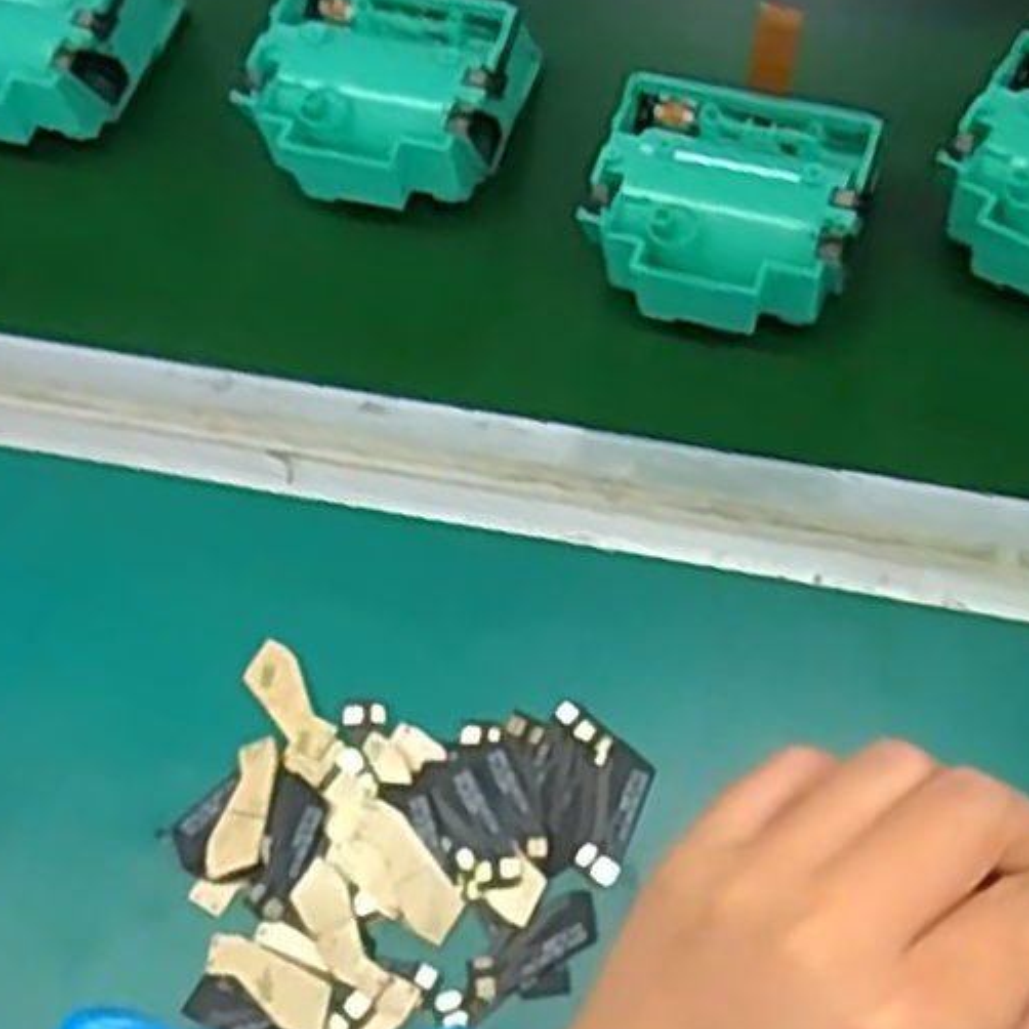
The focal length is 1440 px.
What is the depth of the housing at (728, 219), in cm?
41.9
